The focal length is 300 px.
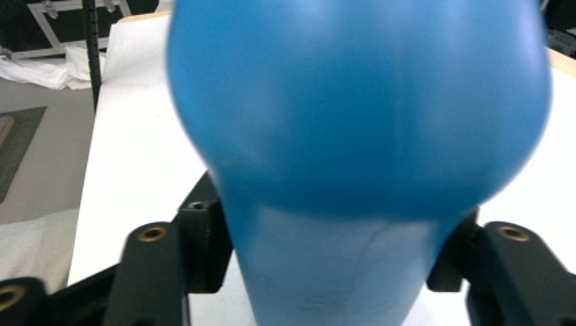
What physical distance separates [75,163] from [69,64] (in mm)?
784

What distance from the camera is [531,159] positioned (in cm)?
24.2

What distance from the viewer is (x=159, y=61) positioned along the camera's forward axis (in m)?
0.37

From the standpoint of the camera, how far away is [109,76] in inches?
13.70

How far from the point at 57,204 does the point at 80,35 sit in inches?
42.06

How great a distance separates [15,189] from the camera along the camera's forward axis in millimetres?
1116

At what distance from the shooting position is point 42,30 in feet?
5.15

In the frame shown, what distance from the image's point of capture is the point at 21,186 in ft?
3.69

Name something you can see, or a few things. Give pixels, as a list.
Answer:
- bottle [352, 102]

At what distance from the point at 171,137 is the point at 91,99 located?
5.231 ft

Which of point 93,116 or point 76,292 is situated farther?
point 93,116

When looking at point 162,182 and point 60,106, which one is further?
point 60,106

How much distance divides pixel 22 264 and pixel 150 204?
230mm

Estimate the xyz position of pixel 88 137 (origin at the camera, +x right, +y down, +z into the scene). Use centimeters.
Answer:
(-89.1, -11.1, 131.8)

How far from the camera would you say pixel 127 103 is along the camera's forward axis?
1.012 ft

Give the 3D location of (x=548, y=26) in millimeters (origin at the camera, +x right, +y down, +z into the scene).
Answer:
(1064, -555, 1199)

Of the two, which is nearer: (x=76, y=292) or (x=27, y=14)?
(x=76, y=292)

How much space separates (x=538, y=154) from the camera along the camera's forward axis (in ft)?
0.81
